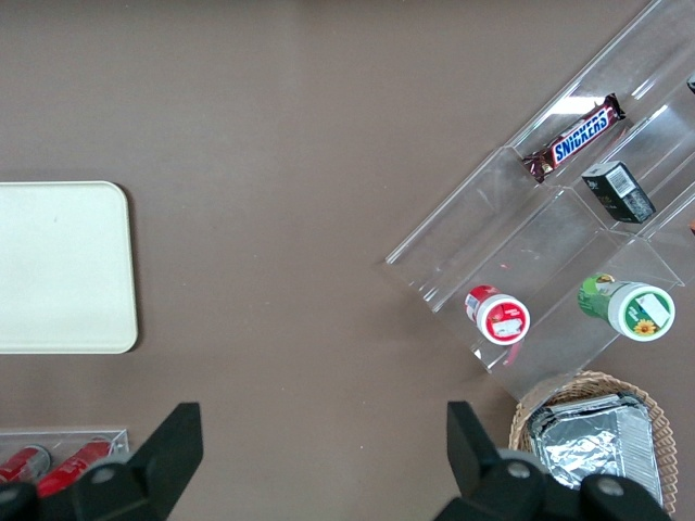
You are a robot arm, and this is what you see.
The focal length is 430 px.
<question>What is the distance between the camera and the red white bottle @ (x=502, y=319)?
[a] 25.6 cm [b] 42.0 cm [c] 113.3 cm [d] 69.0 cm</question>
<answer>b</answer>
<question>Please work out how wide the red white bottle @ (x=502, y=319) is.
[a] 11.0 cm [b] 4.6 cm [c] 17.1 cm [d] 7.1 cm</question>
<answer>b</answer>
